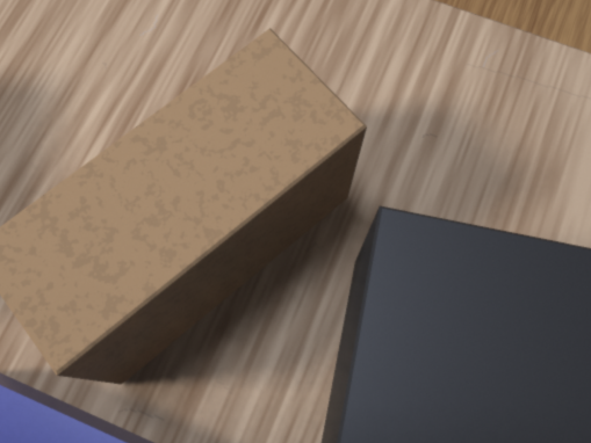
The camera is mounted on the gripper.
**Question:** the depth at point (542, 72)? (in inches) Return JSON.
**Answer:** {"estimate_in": 9.9}

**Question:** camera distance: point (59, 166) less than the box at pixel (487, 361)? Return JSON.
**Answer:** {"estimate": false}

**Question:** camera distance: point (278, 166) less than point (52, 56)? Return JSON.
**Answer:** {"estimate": true}

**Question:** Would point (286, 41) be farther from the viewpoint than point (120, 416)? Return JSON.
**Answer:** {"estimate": true}

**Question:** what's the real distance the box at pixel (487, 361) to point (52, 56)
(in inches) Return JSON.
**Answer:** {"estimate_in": 8.1}

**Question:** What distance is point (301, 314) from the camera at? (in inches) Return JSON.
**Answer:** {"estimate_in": 8.8}

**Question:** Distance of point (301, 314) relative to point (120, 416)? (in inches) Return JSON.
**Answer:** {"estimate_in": 2.8}

